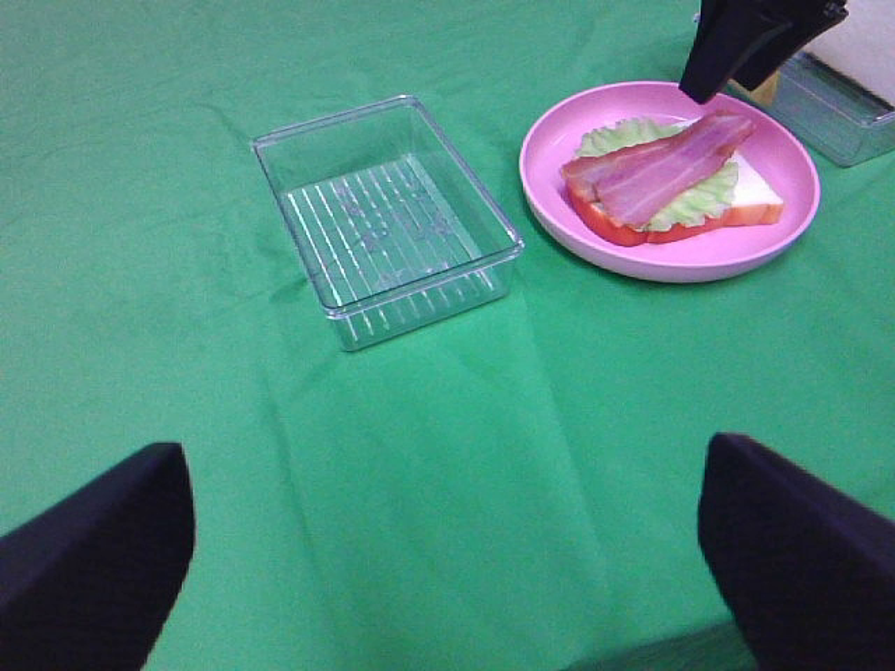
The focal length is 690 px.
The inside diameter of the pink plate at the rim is 198 millimeters.
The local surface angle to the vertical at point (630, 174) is 89 degrees.
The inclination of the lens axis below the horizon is 52 degrees.
